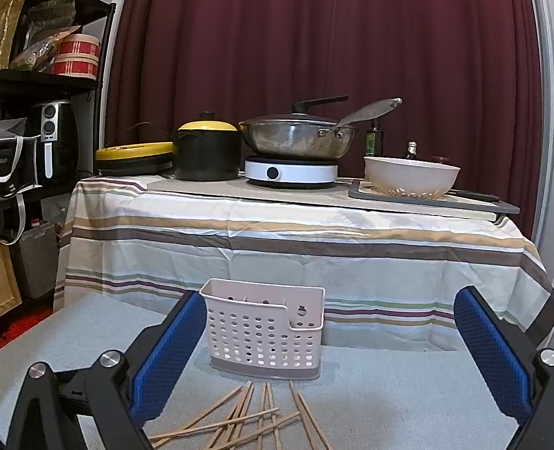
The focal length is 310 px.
- pixel (315,144) distance to camera: 68.5 centimetres
- depth to pixel (482,440): 26.8 centimetres
- additional distance pixel (107,60) beyond pixel (432,383): 62.1 centimetres
- pixel (474,204) depth from viewpoint: 57.8 centimetres
- pixel (422,167) depth: 56.9 centimetres
- distance from pixel (422,167) to pixel (126,276): 77.8 centimetres
- 3D dist pixel (474,204) to pixel (107,60): 143.1 centimetres
